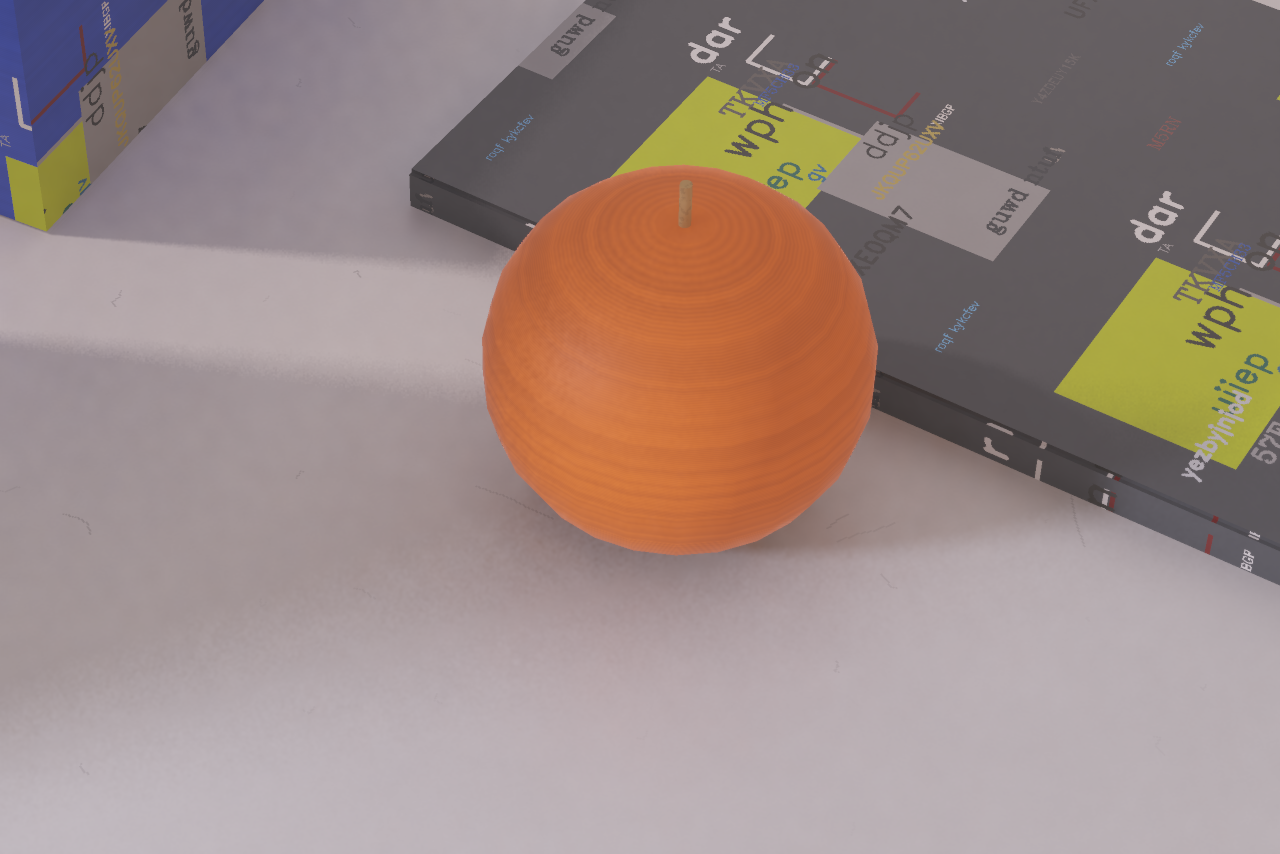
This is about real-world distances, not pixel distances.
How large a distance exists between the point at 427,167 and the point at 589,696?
0.152m

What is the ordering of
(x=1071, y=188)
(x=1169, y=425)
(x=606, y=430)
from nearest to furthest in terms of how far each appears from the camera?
(x=606, y=430), (x=1169, y=425), (x=1071, y=188)

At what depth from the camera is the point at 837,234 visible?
73.5 centimetres

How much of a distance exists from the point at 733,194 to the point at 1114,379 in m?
0.104

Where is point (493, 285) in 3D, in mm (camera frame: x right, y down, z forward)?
(-33, -31, 736)

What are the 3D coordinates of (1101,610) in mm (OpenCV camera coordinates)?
(94, 37, 672)

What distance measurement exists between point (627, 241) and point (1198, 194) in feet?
0.551

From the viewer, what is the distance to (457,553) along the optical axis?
679mm

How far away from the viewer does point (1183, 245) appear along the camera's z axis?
735 mm

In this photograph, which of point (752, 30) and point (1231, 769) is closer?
point (1231, 769)

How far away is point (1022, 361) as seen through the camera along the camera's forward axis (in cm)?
70.7

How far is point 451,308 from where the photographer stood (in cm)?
73.1

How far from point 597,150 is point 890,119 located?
6.9cm

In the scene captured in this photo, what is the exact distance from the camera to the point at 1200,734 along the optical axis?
2.130ft

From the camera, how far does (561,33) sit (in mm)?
783

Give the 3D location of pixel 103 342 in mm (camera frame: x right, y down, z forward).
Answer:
(-117, -18, 721)

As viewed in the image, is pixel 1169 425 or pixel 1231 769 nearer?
pixel 1231 769

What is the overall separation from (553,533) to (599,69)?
0.456 ft

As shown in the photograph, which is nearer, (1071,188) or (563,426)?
(563,426)

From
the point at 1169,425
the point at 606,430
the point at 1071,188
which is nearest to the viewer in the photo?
the point at 606,430

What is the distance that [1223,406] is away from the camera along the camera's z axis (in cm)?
69.9

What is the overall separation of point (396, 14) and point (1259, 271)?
0.720 ft

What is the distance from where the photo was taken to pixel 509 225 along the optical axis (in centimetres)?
74.0
